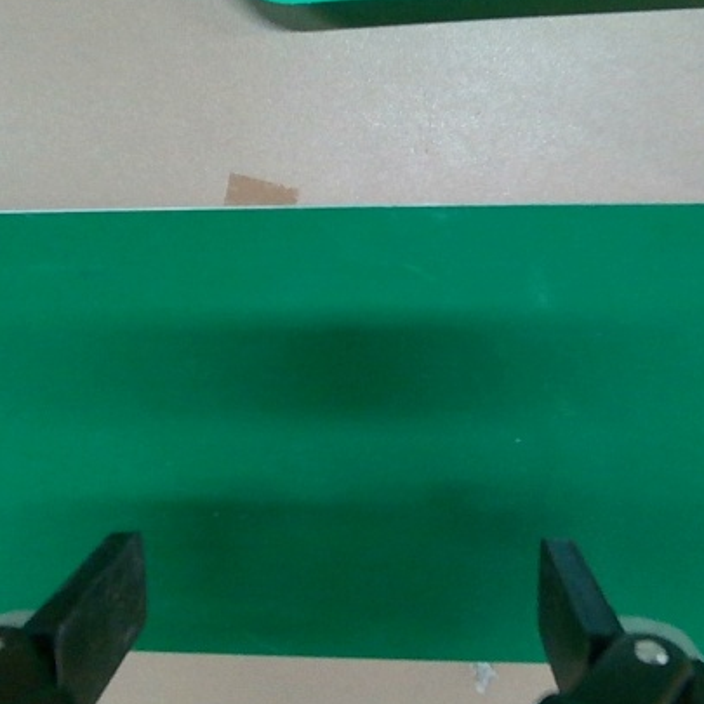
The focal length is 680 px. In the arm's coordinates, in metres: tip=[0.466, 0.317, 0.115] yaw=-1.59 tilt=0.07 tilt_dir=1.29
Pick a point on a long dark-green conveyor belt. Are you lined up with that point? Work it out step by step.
Long dark-green conveyor belt: pixel (343, 411)
Spot straight below the gripper: (367, 483)
Offset right in the image ≈ -0.007 m
Offset up in the image ≈ 0.024 m
Image right, in the arm's axes = (cos(yaw), sin(yaw)) = (cos(-1.59), sin(-1.59)) = (-0.019, -1.000)
Image up, in the arm's axes = (-sin(yaw), cos(yaw)) = (1.000, -0.019)
Move = offset right × image right + offset up × image up = -0.007 × (-0.019, -1.000) + 0.024 × (1.000, -0.019) = (0.024, 0.007) m
New position = tip + move = (0.466, 0.317) + (0.024, 0.007) = (0.490, 0.324) m
Length of the move = √(0.024² + 0.007²) = 0.025 m
Lined up (within 0.02 m)? 0.025 ≥ 0.02, so no
